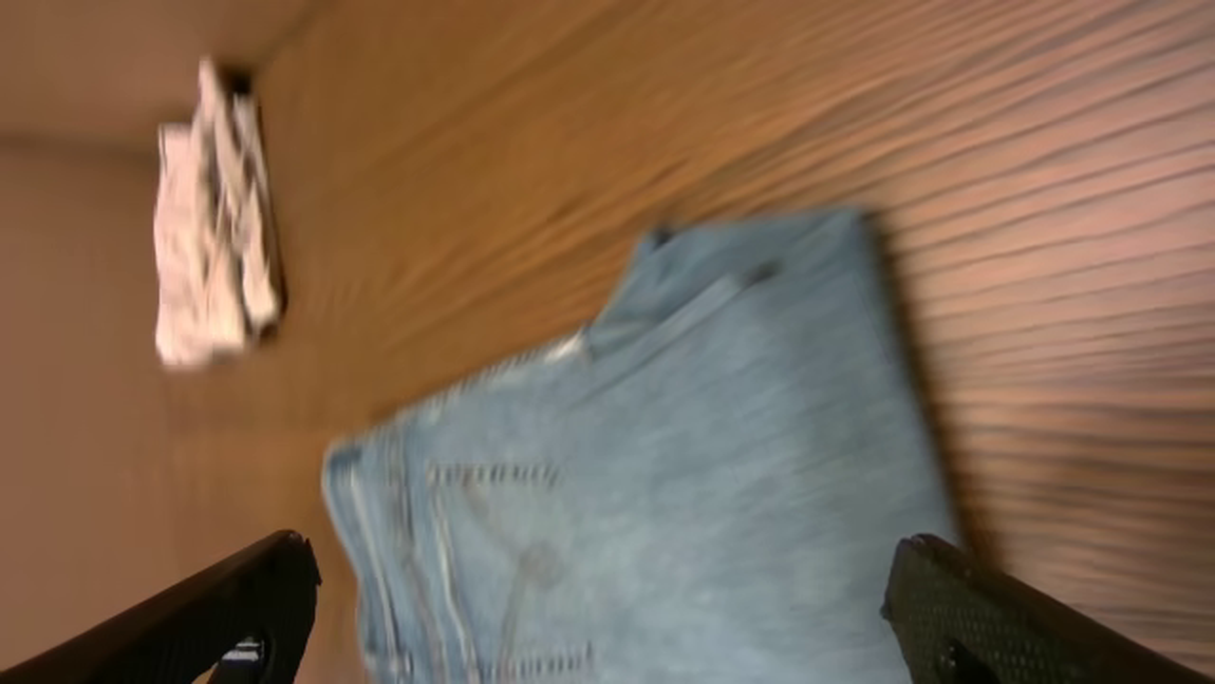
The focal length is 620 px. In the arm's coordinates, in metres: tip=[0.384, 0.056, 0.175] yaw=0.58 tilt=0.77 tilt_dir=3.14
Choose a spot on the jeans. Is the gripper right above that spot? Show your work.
Jeans: at (646, 496)
Spot straight below the gripper: (875, 433)
Gap right in the image: about -0.094 m
Gap up in the image: about -0.040 m
Image right, in the arm's axes = (cos(yaw), sin(yaw)) = (cos(0.58), sin(0.58)) = (0.836, 0.548)
Image up, in the arm's axes = (-sin(yaw), cos(yaw)) = (-0.548, 0.836)
Move = gap right * image right + gap up * image up = -0.094 * (0.836, 0.548) + (-0.040) * (-0.548, 0.836) = (-0.057, -0.085) m
New position = tip + move = (0.384, 0.056) + (-0.057, -0.085) = (0.327, -0.029) m
Length of the move = sqrt((-0.057)^2 + (-0.085)^2) = 0.102 m
Lined up (within 0.02 m)? 0.102 >= 0.02, so no
